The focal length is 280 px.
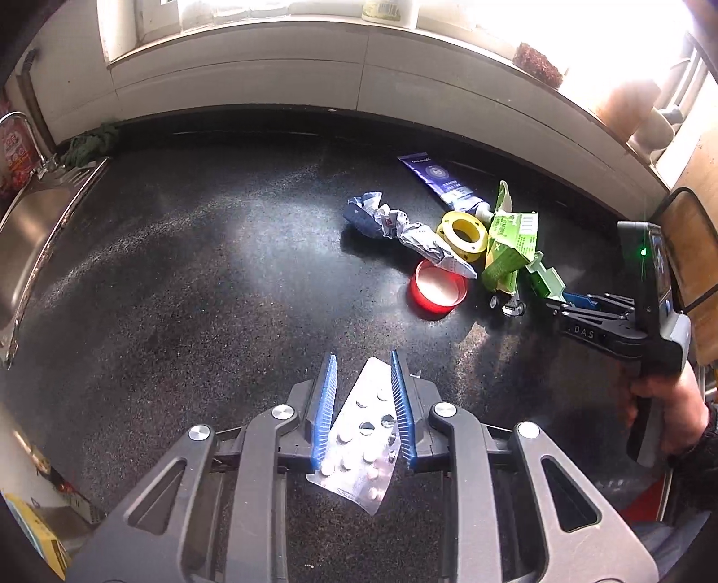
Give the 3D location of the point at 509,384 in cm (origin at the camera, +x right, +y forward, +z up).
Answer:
(13.8, 21.8, -8.7)

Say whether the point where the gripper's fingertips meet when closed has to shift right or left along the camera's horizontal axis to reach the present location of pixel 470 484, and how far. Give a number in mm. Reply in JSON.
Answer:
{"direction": "right", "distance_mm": 24}

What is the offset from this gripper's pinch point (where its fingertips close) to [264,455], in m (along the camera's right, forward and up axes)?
(-0.024, -0.074, -0.006)

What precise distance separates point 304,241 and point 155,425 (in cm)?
21.9

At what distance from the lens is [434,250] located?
0.236 metres

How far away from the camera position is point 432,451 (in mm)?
63

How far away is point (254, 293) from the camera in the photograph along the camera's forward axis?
226 mm

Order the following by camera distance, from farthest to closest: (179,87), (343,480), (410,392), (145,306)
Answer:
(179,87), (145,306), (343,480), (410,392)

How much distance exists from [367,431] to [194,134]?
0.471 metres

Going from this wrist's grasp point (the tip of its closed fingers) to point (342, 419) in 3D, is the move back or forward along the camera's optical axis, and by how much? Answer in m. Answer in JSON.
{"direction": "forward", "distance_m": 0.058}

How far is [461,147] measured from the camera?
1.114ft

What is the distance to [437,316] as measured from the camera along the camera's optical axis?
240mm

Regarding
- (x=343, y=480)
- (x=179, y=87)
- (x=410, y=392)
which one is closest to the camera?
(x=410, y=392)

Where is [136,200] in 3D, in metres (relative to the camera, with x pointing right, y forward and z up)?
(-0.294, 0.259, 0.119)

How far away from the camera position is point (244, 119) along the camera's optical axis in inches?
12.80

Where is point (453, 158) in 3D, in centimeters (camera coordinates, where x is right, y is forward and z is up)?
(13.8, 35.9, 19.5)

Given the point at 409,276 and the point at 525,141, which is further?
the point at 525,141

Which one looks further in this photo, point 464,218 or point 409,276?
point 464,218

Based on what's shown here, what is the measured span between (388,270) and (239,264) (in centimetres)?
14.0

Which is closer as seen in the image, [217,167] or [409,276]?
[409,276]

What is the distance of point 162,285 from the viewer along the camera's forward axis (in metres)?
0.214

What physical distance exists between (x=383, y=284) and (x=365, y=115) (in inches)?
9.70

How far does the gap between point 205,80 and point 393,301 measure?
0.411 m

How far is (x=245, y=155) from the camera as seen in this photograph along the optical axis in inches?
12.34

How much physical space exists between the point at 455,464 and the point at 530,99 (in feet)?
1.376

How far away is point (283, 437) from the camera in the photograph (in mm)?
69

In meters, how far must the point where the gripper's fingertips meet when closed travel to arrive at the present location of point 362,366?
0.084
